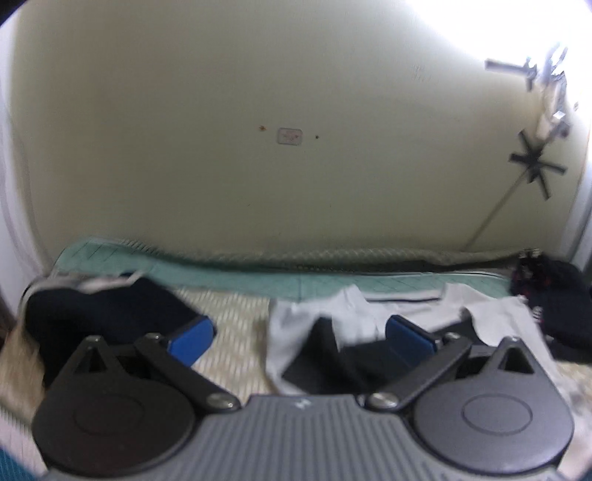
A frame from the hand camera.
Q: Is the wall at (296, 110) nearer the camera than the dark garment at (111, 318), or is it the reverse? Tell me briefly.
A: Closer: the dark garment
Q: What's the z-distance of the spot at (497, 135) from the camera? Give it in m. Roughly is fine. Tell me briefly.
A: Approximately 0.38 metres.
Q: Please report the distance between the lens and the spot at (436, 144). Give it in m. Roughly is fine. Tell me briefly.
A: The depth is 0.40 metres.
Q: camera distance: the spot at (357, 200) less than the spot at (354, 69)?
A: Nope
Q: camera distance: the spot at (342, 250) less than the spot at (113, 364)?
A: Nope
